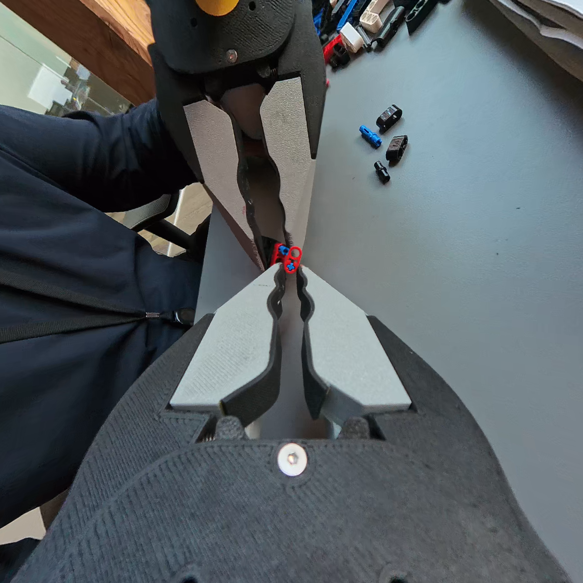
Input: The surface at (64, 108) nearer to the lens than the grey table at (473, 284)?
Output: nope
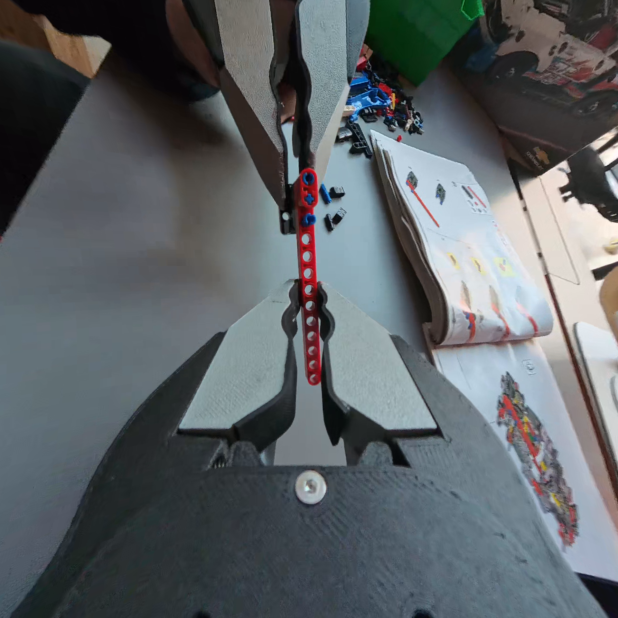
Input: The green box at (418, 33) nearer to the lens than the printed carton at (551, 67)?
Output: yep
